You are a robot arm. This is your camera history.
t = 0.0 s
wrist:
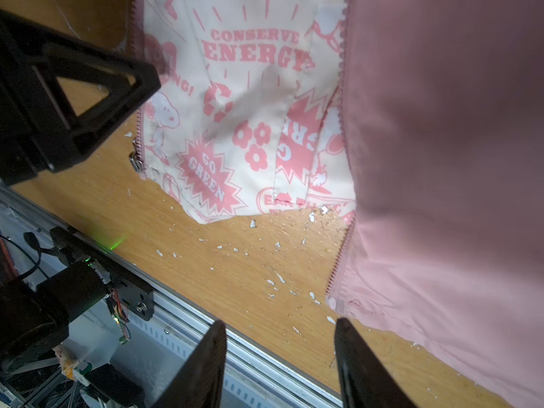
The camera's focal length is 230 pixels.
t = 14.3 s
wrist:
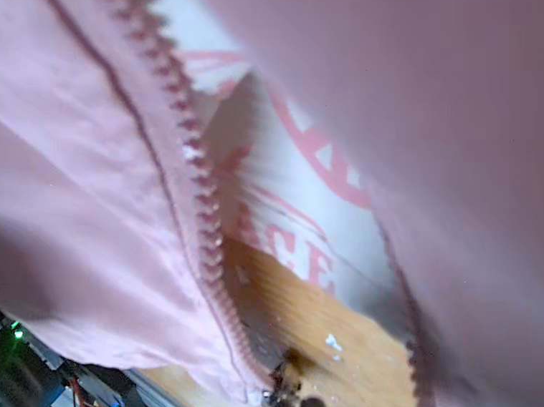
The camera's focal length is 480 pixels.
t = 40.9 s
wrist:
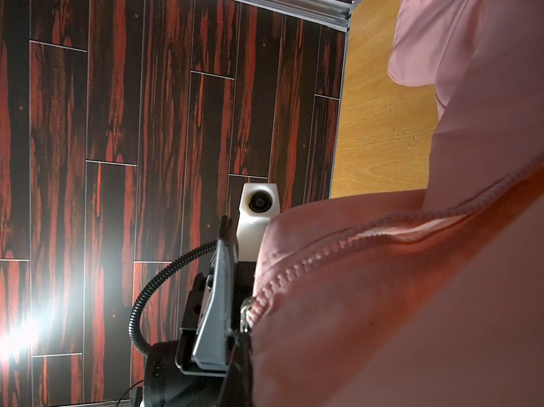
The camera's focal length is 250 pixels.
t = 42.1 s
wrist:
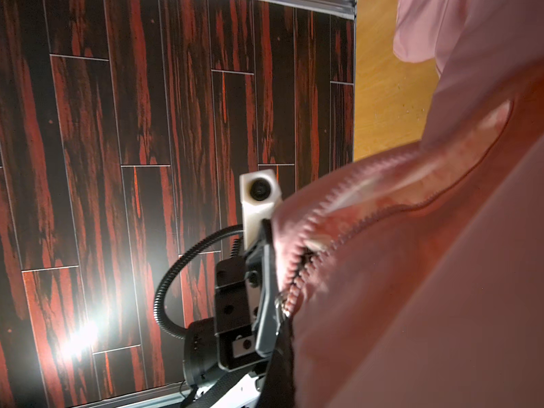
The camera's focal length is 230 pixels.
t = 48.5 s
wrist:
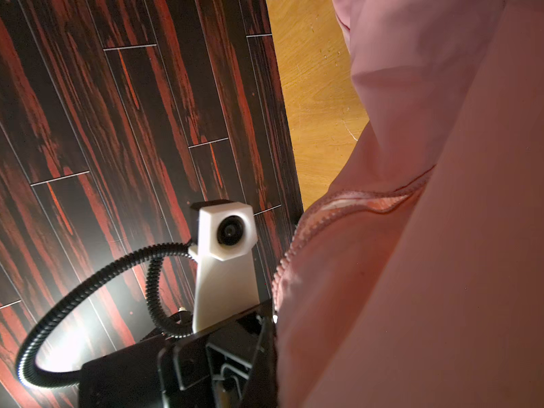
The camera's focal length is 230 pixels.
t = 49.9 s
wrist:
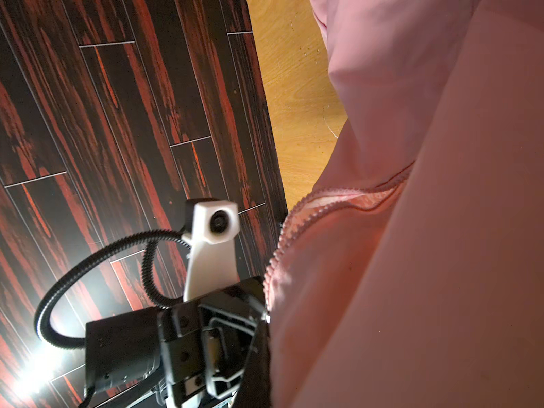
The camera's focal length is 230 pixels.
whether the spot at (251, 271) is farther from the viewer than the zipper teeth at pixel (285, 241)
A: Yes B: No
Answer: A
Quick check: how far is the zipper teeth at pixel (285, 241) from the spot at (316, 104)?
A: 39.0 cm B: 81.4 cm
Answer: A
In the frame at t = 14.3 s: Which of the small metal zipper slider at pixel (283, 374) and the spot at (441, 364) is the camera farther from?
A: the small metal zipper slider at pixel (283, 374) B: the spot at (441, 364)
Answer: A
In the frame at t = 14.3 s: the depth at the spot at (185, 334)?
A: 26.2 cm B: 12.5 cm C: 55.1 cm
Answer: B
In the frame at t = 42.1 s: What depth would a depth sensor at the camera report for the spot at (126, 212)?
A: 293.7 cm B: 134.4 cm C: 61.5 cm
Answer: C
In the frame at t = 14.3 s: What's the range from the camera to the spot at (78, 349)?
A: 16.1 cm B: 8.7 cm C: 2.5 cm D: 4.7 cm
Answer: A
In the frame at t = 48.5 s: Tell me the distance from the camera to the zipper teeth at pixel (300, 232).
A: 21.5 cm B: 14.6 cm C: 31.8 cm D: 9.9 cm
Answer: D
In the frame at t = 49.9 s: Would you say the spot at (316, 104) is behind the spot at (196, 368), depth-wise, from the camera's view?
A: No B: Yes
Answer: B
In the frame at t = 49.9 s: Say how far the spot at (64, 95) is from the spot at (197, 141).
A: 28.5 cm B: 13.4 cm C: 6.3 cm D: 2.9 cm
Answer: A
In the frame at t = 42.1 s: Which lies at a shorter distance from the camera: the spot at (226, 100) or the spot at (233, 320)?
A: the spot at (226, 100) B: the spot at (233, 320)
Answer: B
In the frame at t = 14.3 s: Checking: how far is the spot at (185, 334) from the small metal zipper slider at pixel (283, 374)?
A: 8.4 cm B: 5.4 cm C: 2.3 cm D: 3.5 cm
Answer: D
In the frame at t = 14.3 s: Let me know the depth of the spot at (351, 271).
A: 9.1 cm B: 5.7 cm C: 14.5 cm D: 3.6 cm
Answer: A
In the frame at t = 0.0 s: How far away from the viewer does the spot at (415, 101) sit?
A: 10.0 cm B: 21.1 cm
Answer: A
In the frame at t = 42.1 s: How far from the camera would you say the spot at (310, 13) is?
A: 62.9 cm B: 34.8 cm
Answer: A
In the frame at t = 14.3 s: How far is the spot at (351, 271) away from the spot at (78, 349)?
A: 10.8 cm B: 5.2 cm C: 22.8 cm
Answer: A
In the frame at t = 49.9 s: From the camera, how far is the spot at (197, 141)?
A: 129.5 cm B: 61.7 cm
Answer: B
